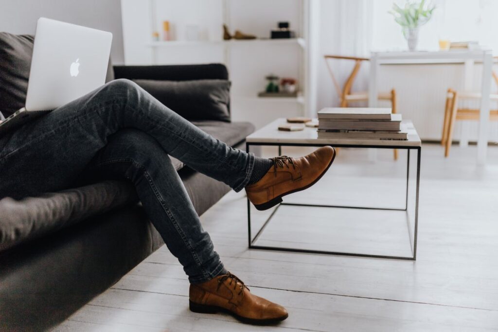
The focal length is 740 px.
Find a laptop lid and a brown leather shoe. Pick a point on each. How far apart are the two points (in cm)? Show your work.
Laptop lid: pixel (65, 63), depth ≈ 208.4 cm
Brown leather shoe: pixel (234, 301), depth ≈ 211.2 cm
Gap across the image ≈ 82.4 cm
Depth gap = 211.2 - 208.4 = 2.8 cm
Distance = √(gap across the image² + depth gap²) = √(82.4² + 2.8²) = 82.4 cm
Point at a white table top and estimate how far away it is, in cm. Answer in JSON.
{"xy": [312, 137], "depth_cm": 248.2}
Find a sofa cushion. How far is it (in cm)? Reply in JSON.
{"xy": [192, 97], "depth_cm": 326.1}
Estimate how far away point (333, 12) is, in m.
4.717
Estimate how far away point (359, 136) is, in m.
2.437
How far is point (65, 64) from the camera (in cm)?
208.8
